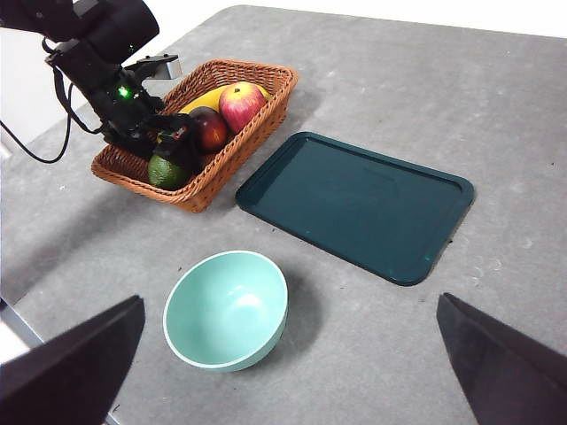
Where should a robot be, left or right of the dark tray @ (384,212), to pull it away from the side edge of the picture it's nearest?
left

To get the dark tray @ (384,212) centred in the shot as soon as possible, should the camera turn left or right?
right

